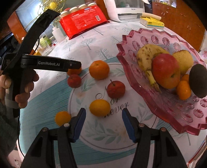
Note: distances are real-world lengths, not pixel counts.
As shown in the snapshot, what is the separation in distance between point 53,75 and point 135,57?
265 mm

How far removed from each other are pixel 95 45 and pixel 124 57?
0.675ft

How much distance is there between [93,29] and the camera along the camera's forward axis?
1.259 ft

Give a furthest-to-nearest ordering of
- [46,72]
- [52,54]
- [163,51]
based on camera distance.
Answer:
[52,54] → [46,72] → [163,51]

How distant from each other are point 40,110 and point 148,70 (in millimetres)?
306

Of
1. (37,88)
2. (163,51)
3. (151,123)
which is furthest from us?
(37,88)

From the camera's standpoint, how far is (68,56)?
27.6 cm

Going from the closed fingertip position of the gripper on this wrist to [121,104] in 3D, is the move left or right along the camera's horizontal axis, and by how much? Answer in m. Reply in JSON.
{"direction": "right", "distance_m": 0.033}

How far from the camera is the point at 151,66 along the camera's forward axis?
0.402ft

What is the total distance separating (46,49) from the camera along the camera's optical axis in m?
0.35

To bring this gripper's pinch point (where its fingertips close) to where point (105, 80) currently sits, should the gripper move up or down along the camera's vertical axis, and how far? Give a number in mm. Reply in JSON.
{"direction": "up", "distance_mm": 56}

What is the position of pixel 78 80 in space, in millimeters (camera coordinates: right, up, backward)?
(-59, 19, -174)

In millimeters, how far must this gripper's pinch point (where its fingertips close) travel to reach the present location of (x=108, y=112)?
7

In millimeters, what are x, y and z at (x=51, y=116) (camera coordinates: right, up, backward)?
(-137, -73, -166)

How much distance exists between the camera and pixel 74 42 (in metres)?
0.34

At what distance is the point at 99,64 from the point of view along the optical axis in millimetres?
162

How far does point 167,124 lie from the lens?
105 millimetres

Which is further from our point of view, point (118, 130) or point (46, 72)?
point (46, 72)

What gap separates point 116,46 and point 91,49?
0.09 m

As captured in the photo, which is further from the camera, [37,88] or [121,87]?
[37,88]

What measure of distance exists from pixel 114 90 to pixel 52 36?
0.62 metres

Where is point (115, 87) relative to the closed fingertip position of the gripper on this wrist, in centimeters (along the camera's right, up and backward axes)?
(2.0, 3.9, -0.8)

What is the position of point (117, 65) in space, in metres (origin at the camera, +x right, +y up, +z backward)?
(0.035, 0.060, -0.196)

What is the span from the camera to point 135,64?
13.1 centimetres

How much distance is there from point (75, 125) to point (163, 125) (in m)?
0.15

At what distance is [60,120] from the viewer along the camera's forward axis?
128 millimetres
